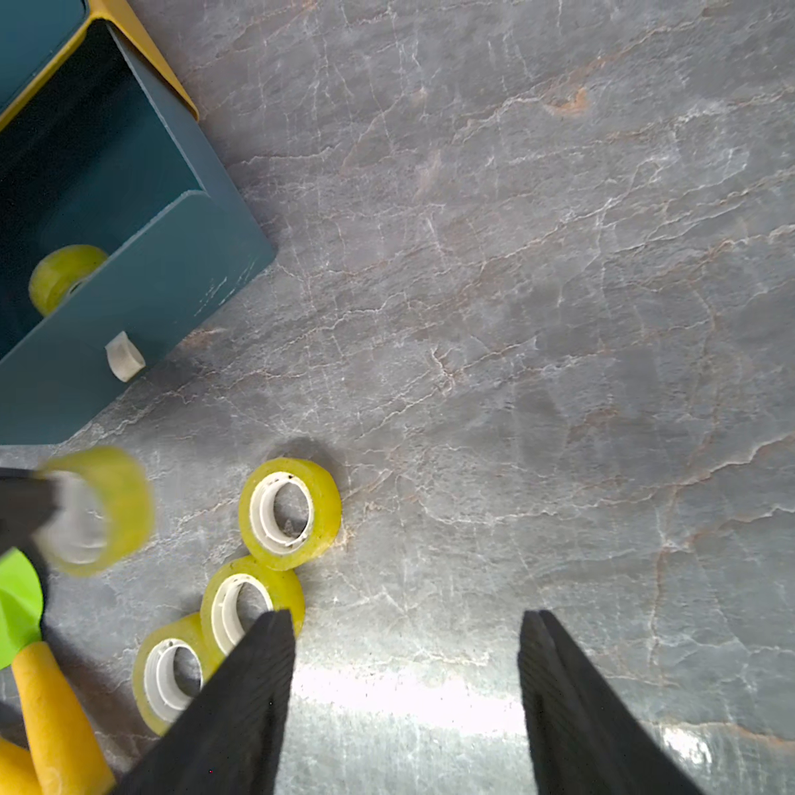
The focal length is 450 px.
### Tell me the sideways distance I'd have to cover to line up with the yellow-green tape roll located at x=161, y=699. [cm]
left by 12 centimetres

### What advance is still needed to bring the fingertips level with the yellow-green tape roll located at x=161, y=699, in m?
0.07 metres

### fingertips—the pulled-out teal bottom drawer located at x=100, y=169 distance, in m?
0.35 metres

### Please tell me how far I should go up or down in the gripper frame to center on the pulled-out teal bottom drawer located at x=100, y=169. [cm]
up by 8 centimetres

